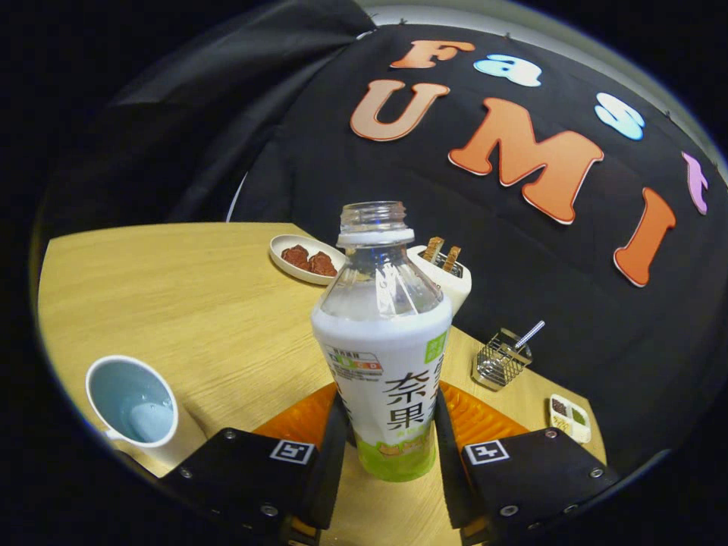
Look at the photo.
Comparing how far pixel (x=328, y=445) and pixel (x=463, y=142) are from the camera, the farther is pixel (x=463, y=142).
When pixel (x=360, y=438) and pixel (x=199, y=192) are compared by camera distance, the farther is pixel (x=199, y=192).
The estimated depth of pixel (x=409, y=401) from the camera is nine centimetres.
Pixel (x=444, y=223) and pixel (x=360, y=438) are fifty-four centimetres apart.
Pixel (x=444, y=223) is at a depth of fifty-five centimetres.
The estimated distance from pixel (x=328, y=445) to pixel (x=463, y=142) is sixty-seven centimetres.
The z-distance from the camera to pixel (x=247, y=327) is thirty-two centimetres.
